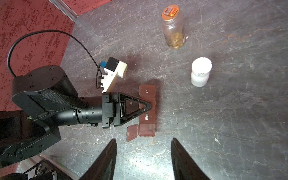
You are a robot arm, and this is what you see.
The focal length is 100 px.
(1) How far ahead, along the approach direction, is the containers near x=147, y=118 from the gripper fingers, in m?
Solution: The containers near x=147, y=118: 0.119 m.
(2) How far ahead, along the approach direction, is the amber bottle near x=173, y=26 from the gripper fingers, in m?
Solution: The amber bottle near x=173, y=26: 0.196 m.
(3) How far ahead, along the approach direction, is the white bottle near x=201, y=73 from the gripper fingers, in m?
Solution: The white bottle near x=201, y=73: 0.109 m.
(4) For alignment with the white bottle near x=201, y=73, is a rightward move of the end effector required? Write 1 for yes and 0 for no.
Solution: 1
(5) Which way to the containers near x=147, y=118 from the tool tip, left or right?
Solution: right
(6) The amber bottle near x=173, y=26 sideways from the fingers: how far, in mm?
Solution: Approximately 72 mm right.
